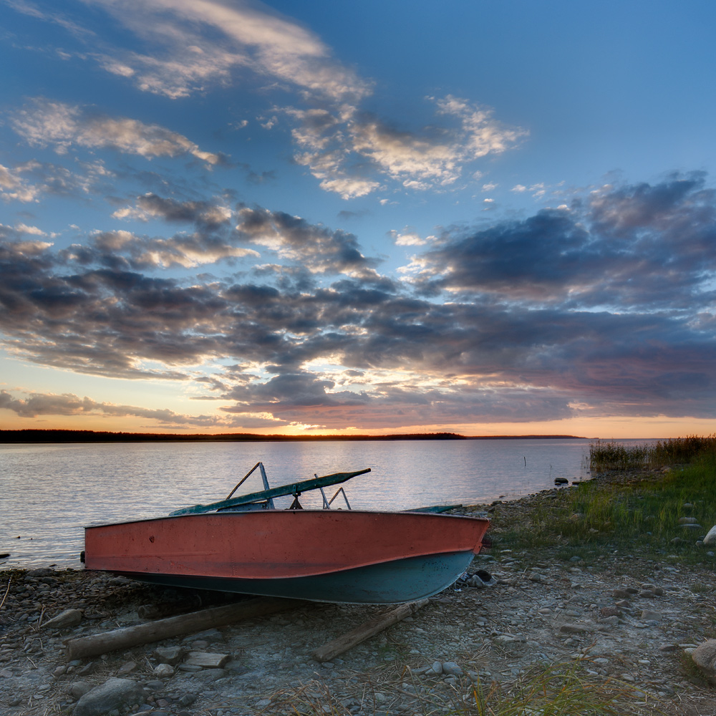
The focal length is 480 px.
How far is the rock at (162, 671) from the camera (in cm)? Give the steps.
Edge pixels: (153, 671), (174, 671)
True size ≈ 21.4 cm
Size in the image = 174 − 153 = 21 px
Depth = focal length × true size ÷ size in the image = 480 × 21.4 ÷ 21 = 489.1 cm
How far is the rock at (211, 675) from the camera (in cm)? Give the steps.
Edge pixels: (192, 675), (227, 672)
True size ≈ 34.5 cm
Size in the image = √((227 − 192)² + (675 − 672)²) = 35 px
Depth = focal length × true size ÷ size in the image = 480 × 34.5 ÷ 35 = 473.1 cm
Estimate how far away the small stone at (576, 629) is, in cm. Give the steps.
Edge pixels: (559, 628), (589, 629)
True size ≈ 35.0 cm
Size in the image = √((589 − 559)² + (629 − 628)²) = 30 px
Depth = focal length × true size ÷ size in the image = 480 × 35.0 ÷ 30 = 560.0 cm
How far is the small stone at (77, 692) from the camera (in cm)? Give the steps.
Edge pixels: (69, 696), (87, 682)
True size ≈ 21.6 cm
Size in the image = √((87 − 69)² + (696 − 682)²) = 23 px
Depth = focal length × true size ÷ size in the image = 480 × 21.6 ÷ 23 = 450.8 cm
